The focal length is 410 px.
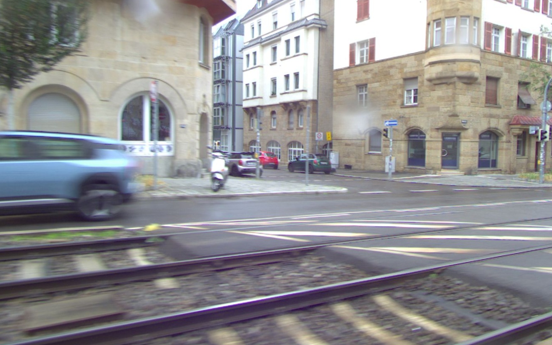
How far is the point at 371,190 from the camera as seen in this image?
14511 millimetres

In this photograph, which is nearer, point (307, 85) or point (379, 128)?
point (379, 128)

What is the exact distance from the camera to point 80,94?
14.1m

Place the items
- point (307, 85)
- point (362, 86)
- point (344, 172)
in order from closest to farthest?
1. point (344, 172)
2. point (362, 86)
3. point (307, 85)

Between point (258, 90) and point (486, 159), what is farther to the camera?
point (258, 90)

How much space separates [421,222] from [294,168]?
23.9 metres

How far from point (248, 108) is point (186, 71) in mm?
31154

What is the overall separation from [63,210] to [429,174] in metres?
20.6

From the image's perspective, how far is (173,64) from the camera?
15720 mm

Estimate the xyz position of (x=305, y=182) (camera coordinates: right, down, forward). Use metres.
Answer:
(1.13, 0.35, 15.64)

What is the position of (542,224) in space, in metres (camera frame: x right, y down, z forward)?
(5.22, 0.97, 8.12)

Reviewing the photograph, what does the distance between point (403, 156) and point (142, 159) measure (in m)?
23.3

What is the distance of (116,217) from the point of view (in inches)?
306

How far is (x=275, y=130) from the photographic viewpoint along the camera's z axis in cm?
4203

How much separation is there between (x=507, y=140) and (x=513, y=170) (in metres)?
2.02

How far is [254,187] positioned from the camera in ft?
43.0

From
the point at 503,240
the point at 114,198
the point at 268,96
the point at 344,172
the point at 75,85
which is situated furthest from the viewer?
the point at 268,96

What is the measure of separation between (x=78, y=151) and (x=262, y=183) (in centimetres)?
796

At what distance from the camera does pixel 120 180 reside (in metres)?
7.77

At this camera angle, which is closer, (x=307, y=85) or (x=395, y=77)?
(x=395, y=77)

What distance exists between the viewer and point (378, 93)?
29.6 m

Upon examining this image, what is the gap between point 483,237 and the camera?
6.91m

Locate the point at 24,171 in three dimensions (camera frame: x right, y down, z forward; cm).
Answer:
(-422, -2, 695)
